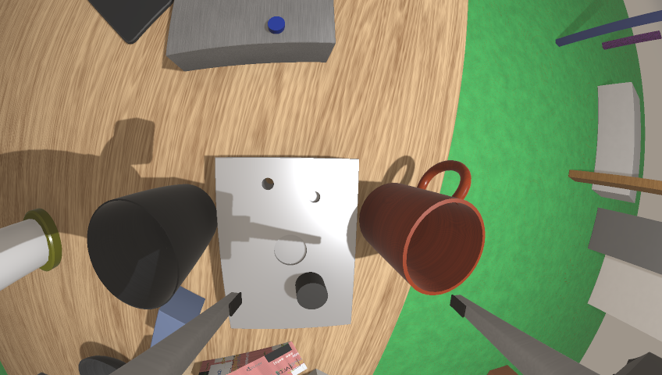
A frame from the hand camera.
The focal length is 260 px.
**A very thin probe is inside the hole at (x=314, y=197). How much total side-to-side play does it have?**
About 1.0cm.

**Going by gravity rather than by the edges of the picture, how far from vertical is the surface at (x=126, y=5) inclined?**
About 90°.

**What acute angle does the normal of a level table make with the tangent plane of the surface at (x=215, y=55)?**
About 0°.

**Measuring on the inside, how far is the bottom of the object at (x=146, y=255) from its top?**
About 11.8cm.

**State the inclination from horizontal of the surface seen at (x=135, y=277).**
About 90°.

